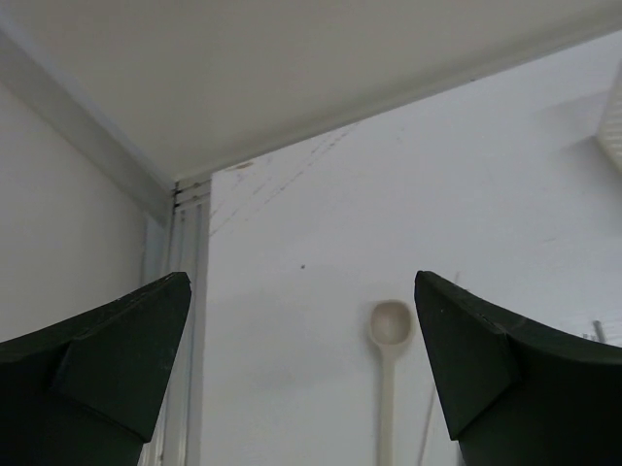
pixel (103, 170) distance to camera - 60.4 centimetres
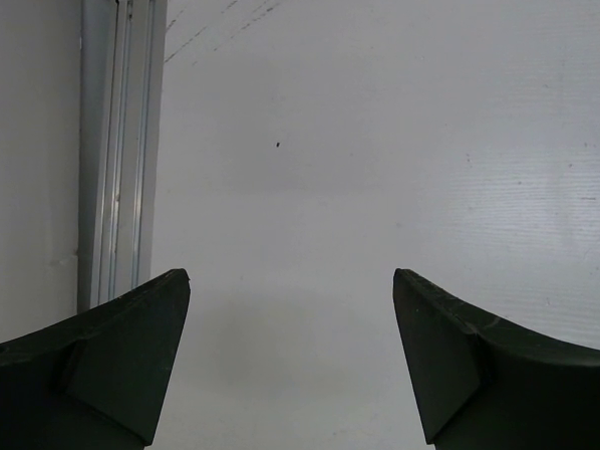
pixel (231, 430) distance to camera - 36.7 centimetres
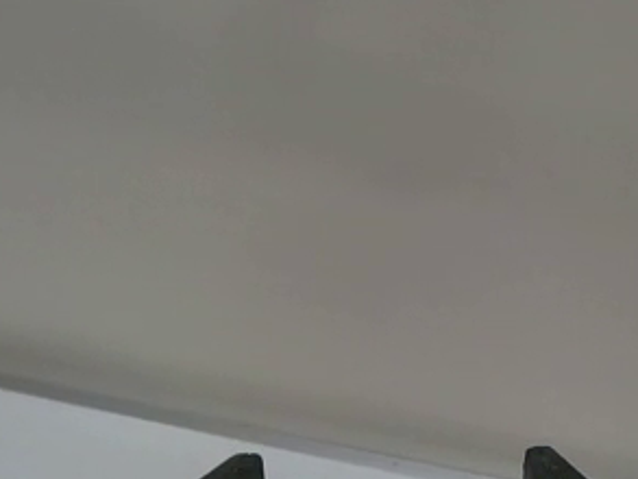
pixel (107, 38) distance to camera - 53.9 centimetres
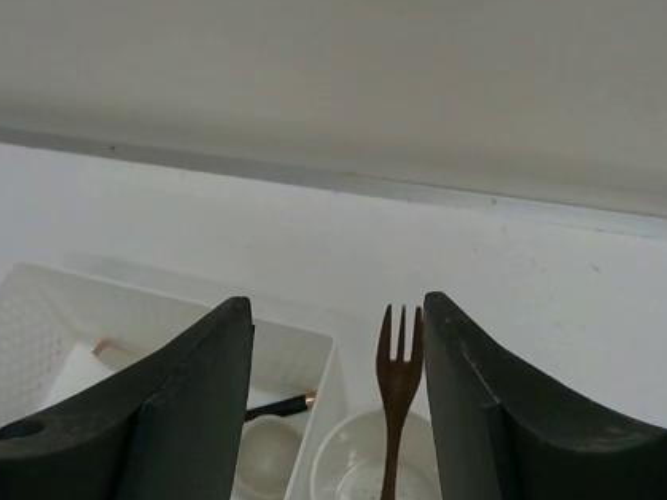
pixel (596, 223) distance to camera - 48.6 centimetres
